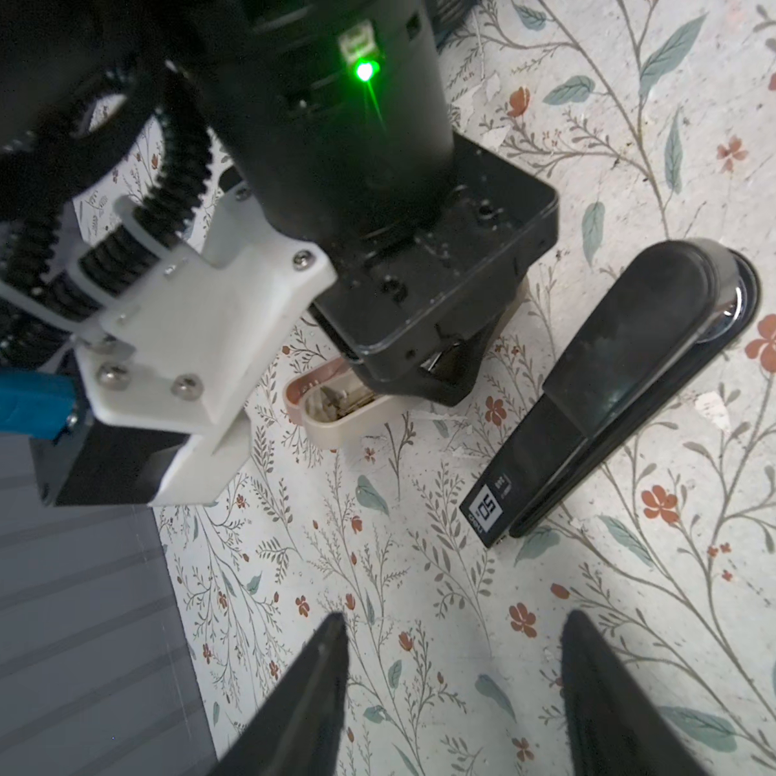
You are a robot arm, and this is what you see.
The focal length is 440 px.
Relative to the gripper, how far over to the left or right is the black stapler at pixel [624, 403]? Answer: Right 5.7 centimetres
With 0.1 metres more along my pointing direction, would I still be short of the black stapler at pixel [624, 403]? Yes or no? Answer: No
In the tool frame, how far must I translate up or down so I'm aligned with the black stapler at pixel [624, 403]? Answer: Up 2.0 centimetres
